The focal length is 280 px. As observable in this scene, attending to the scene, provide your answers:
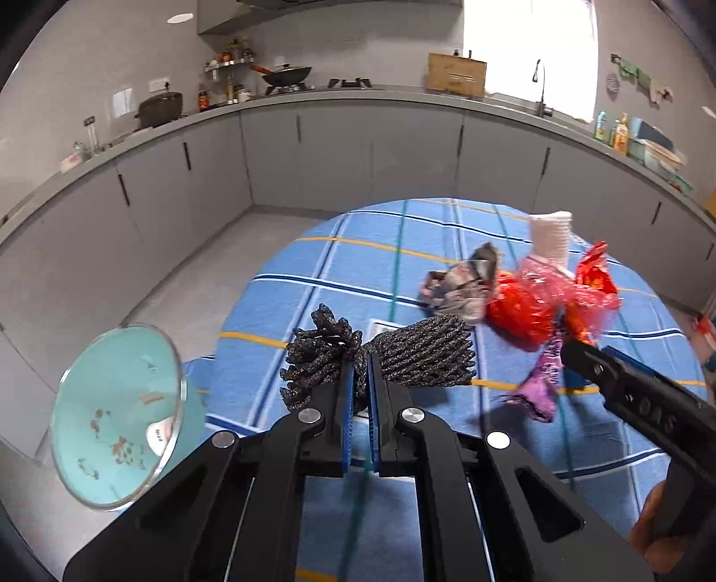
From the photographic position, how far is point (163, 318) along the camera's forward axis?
1.053 meters

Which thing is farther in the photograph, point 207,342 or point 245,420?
point 207,342

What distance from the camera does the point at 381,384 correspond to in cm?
9.3

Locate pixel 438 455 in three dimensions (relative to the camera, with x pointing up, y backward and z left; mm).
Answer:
(-41, -60, -21)

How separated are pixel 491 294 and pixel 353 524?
0.205m

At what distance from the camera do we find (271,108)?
1.216 metres

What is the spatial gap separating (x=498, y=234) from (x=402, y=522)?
373 millimetres

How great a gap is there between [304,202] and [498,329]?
1545mm

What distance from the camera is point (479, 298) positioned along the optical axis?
22.3 cm

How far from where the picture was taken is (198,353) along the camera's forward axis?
937 millimetres

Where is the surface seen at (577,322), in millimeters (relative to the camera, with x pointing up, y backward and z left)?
(-26, -200, -206)

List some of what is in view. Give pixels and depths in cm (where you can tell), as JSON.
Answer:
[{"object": "dark speckled foam net", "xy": [380, 353]}, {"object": "blue checked tablecloth", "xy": [313, 268], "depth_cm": 29.0}, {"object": "mint-green bin", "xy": [116, 416]}]

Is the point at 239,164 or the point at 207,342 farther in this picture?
the point at 239,164

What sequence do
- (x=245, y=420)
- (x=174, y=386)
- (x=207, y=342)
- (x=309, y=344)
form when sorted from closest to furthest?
(x=309, y=344), (x=245, y=420), (x=174, y=386), (x=207, y=342)

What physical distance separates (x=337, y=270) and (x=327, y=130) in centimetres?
126.7

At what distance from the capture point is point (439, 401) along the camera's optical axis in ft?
0.612

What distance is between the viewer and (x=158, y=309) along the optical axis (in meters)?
1.095

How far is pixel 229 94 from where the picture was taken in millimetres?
1522
